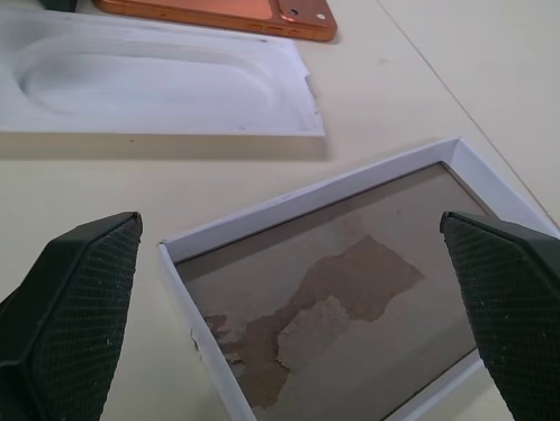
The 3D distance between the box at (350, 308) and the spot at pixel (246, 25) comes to 19.4 cm.
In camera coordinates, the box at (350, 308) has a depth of 19.3 cm.
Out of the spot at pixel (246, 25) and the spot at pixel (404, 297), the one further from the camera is the spot at pixel (246, 25).
